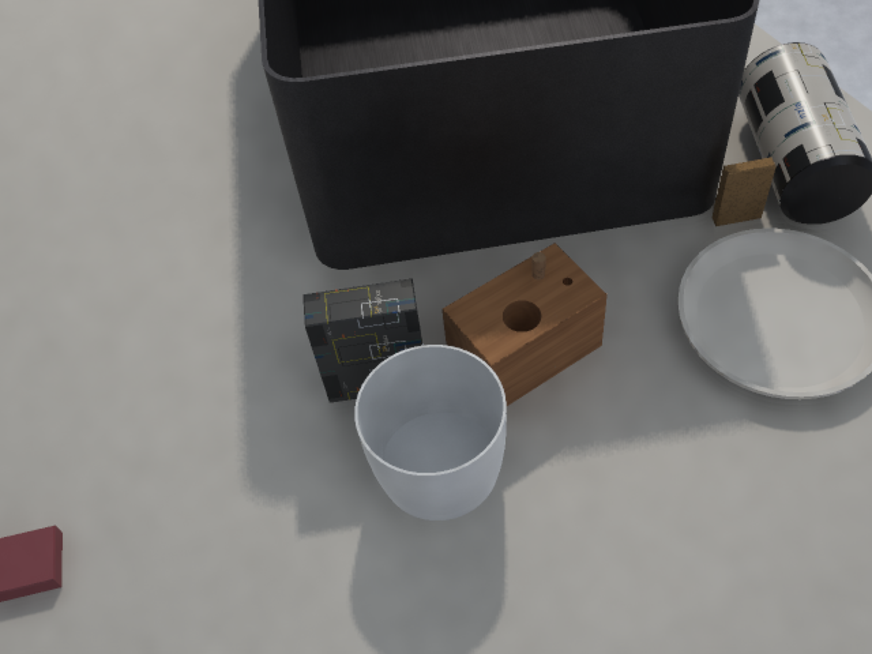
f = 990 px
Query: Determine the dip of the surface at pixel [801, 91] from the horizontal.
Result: 13 degrees
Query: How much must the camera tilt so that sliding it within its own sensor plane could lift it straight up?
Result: 54 degrees
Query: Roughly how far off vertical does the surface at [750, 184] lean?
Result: 0 degrees
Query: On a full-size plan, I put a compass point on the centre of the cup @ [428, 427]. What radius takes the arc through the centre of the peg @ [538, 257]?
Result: 11.8 cm
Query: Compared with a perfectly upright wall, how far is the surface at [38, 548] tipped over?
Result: 90 degrees
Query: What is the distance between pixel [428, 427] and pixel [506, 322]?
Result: 7.9 cm
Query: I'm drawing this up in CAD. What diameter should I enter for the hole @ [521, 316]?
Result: 2.3 cm
